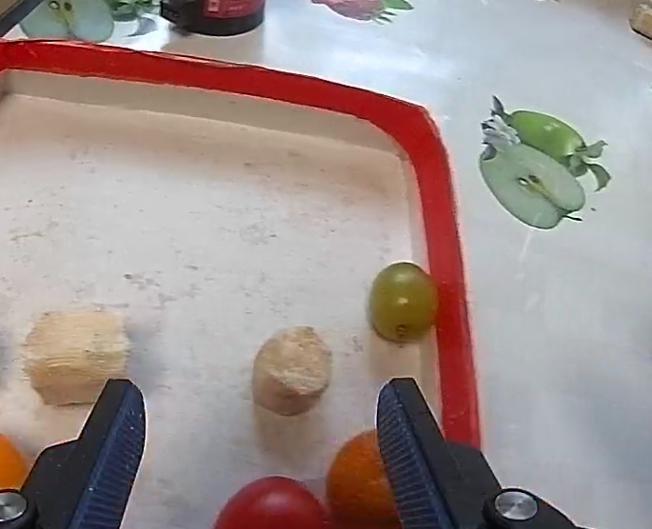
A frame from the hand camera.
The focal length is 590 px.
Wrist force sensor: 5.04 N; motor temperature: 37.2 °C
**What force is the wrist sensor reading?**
5.04 N

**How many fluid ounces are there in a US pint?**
There are 16 US fluid ounces in a US pint.

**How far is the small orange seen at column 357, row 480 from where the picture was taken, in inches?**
6.2 in

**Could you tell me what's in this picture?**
A two-fingered gripper hovers over a white tray with a red rim that holds round red, orange and green items and a couple of beige chunks.

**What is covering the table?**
A pale, shiny tablecloth with printed fruit

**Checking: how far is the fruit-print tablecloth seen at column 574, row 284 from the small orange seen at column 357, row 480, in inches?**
5.9 in

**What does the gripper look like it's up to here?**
Probably picking up small items

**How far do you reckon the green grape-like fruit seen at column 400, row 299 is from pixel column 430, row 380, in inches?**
1.2 in

